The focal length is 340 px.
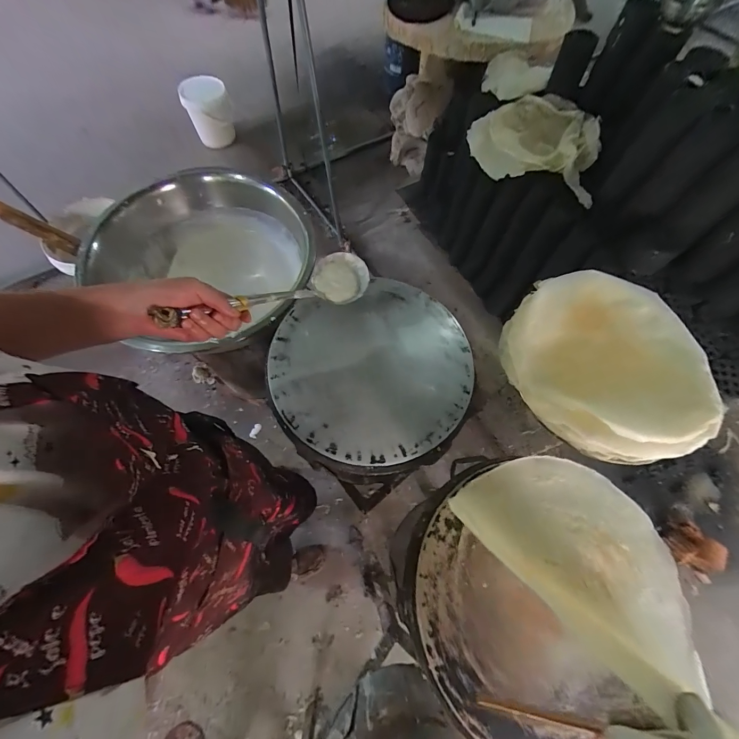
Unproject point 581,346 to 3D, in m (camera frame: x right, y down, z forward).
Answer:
(0.405, -0.044, 0.649)

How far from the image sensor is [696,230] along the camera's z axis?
85.3cm

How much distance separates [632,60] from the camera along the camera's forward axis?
3.532 ft

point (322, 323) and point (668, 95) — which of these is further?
point (668, 95)

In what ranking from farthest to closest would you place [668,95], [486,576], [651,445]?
[668,95] > [651,445] > [486,576]

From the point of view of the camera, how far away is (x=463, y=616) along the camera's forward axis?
0.48m

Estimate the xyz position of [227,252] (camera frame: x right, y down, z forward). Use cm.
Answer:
(-44.3, -36.5, 106.0)

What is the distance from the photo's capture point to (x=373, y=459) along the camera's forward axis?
59.3 cm

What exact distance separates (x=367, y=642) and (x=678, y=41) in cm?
202.4

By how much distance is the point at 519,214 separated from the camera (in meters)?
1.18

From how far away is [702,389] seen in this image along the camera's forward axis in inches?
24.58

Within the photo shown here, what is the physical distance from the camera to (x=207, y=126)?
197.6 centimetres

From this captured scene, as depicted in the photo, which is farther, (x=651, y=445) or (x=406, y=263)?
(x=406, y=263)

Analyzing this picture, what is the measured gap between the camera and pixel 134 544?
250mm

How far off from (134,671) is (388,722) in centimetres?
68.7

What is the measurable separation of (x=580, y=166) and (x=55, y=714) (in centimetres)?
148.6

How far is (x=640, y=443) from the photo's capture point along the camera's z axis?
22.61 inches

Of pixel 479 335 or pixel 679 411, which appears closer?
pixel 679 411

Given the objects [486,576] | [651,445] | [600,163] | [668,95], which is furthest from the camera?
[600,163]

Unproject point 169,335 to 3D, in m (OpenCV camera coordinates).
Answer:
(-0.230, -0.039, 0.389)

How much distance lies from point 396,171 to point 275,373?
1.92 metres

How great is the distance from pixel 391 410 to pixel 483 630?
1.151 ft

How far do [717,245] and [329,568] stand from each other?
1480 mm
